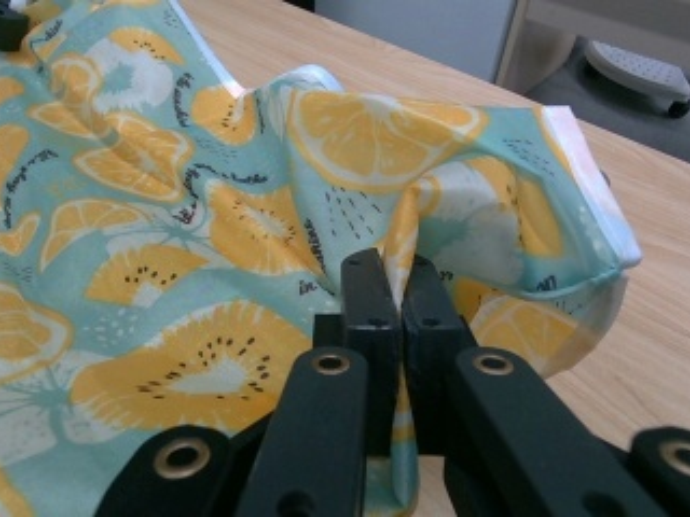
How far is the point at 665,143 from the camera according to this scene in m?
1.465

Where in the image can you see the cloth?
(210, 216)

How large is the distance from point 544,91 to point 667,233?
1546 mm

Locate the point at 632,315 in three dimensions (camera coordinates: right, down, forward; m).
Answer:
(0.169, 0.034, 0.275)

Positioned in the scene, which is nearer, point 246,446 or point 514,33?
point 246,446

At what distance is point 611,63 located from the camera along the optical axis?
1.616 meters

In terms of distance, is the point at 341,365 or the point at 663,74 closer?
the point at 341,365

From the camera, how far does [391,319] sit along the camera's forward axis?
8.1 centimetres

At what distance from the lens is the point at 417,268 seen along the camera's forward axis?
99 millimetres

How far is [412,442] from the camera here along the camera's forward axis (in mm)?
81

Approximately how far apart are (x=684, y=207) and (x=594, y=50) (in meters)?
1.627

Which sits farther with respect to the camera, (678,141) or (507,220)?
(678,141)

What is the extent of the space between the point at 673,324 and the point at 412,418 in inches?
10.33

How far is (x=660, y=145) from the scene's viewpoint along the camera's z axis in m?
1.459

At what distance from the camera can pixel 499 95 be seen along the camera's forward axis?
45.1cm

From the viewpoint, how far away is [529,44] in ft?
4.722

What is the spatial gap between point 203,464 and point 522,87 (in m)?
1.768

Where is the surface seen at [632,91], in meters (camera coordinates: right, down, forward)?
(1.035, -0.601, 1.679)
